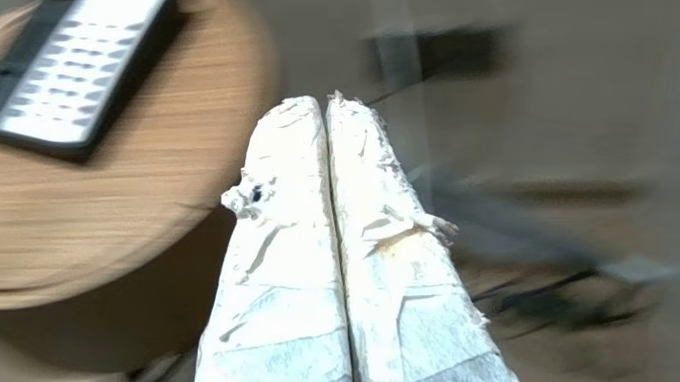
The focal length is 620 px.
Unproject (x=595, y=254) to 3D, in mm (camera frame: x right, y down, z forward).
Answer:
(386, 96, 997)

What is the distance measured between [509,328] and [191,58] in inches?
26.03

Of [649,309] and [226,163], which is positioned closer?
[226,163]

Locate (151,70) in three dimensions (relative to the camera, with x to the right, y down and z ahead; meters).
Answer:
(-0.171, -0.109, 0.536)

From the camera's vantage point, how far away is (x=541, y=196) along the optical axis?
1064mm

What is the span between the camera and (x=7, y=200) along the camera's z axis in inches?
19.47

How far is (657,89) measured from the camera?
84.8 cm

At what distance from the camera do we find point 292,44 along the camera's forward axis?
32.45 inches

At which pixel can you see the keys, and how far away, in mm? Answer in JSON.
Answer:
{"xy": [74, 66], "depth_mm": 508}

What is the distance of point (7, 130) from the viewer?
1.639 feet

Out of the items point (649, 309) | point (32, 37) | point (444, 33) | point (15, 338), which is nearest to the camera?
point (15, 338)

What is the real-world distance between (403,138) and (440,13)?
0.859ft

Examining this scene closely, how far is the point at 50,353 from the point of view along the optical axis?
18.89 inches

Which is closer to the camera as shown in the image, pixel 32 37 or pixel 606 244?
pixel 32 37

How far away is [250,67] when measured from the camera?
0.51m

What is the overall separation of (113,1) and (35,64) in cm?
9.0

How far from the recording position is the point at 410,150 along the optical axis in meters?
1.01

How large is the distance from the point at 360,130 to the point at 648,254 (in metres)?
1.00
